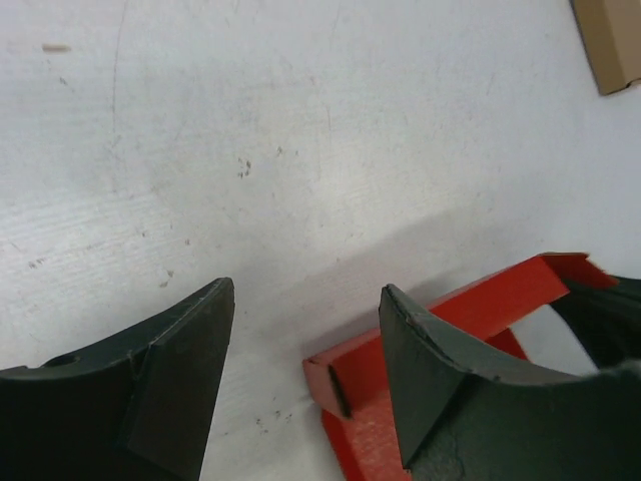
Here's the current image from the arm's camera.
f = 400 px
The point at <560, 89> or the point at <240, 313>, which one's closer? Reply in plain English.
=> Looks like the point at <240, 313>.
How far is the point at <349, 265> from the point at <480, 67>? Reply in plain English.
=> Straight line: 224 mm.
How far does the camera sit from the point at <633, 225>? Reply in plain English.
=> Estimated at 434 mm.
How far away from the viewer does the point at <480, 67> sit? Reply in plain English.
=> Its depth is about 345 mm.
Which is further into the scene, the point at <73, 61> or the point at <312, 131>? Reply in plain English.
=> The point at <312, 131> is the farther one.
